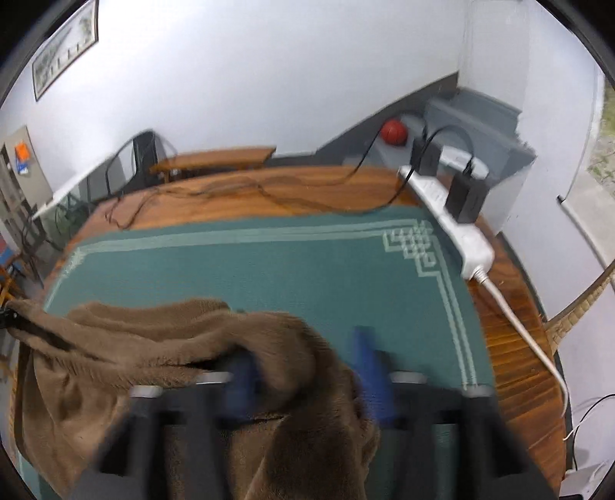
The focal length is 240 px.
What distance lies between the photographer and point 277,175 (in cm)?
44.5

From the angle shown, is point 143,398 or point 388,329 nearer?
point 143,398

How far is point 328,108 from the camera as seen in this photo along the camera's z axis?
1.36 meters

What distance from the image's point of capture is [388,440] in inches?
6.09

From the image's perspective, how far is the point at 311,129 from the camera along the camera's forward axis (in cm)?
148.0

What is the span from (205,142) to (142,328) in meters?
1.75

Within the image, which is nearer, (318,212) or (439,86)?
(318,212)

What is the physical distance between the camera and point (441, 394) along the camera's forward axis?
0.206 feet

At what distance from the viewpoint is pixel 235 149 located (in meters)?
1.39

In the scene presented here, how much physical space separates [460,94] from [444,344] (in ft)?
6.25

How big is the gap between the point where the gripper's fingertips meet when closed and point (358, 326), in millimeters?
109

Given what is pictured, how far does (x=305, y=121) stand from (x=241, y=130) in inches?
18.16

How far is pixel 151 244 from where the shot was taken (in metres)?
0.33

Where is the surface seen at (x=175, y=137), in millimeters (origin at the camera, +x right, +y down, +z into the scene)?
(-1059, -1010, 1398)

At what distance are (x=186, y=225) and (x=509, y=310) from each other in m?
0.49

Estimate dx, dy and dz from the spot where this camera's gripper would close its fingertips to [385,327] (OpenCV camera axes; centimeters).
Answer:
(7.1, 2.2, 9.4)

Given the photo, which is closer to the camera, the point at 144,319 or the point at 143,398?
the point at 143,398

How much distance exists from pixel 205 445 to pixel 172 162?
1902 millimetres

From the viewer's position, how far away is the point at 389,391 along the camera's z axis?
6.8 cm

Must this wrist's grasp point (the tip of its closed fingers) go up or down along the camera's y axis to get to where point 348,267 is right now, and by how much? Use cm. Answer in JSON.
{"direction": "up", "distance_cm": 3.8}

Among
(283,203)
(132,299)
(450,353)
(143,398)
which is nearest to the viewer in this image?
(143,398)

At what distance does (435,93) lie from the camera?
122.0 cm

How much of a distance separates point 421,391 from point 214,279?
0.27 meters

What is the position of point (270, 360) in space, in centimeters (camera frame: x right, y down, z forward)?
(-2.0, 4.4, 10.5)

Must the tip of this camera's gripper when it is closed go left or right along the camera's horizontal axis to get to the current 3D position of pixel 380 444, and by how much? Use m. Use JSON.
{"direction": "right", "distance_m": 0.055}

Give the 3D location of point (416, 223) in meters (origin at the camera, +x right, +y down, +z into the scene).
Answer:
(0.148, -0.064, 0.312)

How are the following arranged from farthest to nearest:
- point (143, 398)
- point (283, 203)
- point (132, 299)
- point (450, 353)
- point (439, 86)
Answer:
point (439, 86) > point (283, 203) > point (132, 299) > point (450, 353) > point (143, 398)
